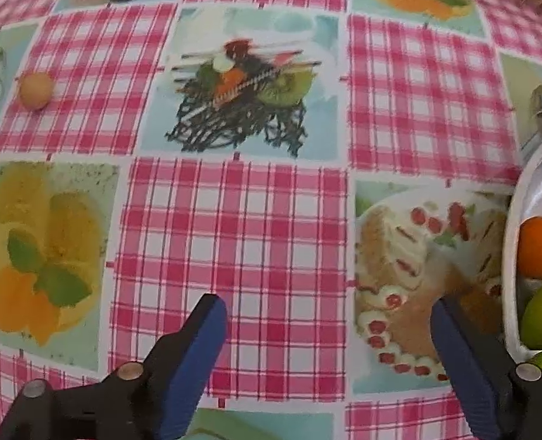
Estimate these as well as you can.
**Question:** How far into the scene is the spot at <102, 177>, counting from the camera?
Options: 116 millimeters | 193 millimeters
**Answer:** 193 millimeters

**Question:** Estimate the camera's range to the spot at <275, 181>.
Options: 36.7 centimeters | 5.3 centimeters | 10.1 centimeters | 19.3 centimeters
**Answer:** 19.3 centimeters

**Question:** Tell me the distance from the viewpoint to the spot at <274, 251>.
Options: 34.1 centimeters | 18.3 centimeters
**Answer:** 18.3 centimeters

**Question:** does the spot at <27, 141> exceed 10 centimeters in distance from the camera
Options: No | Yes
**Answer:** Yes

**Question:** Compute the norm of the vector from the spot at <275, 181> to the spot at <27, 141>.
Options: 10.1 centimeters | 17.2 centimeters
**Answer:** 17.2 centimeters

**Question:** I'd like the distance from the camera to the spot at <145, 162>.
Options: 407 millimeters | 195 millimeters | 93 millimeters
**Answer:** 195 millimeters

